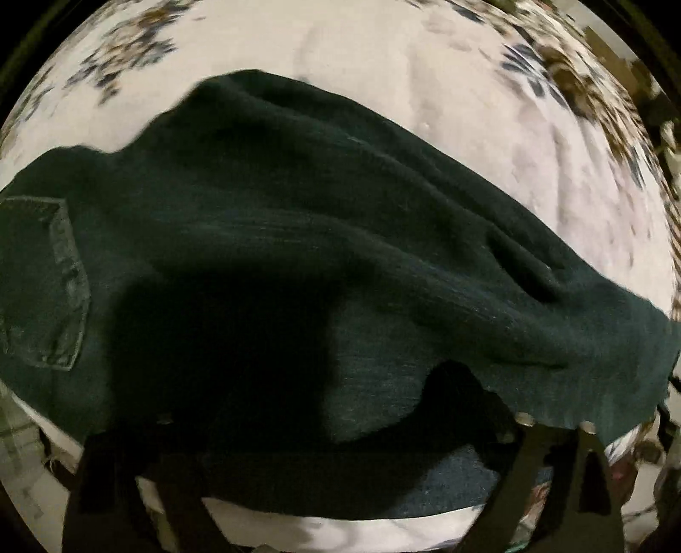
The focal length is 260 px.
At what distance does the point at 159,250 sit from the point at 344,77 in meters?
0.101

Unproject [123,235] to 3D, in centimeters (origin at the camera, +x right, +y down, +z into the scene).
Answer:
(-8.4, -2.0, 7.1)

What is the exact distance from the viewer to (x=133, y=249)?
7.2 centimetres

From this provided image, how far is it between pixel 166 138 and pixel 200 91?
0.025 metres

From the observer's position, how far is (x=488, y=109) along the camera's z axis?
93 mm

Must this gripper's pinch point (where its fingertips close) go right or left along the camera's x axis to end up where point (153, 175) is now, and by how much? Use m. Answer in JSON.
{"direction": "left", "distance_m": 0.074}

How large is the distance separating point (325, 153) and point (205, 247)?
5.0cm

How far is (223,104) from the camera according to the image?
74 mm

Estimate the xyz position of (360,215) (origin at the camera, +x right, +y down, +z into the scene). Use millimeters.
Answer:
(5, -25, 86)

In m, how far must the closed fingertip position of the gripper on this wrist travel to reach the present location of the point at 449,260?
0.071

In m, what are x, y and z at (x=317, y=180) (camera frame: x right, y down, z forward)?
(-0.009, -0.037, 0.083)

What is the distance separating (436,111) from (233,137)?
0.278ft

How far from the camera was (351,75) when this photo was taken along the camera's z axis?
0.281ft

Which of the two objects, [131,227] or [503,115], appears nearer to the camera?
[131,227]

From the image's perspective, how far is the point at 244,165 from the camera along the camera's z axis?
0.263 feet

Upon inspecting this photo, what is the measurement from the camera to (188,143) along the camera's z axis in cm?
7.7

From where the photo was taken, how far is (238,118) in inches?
2.98

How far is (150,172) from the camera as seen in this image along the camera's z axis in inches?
2.90

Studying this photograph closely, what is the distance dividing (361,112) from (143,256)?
3.84 inches

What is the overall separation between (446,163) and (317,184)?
0.053 m

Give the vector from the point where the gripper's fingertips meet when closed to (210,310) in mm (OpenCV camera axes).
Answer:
(-45, -28, -51)

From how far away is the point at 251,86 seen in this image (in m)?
0.078
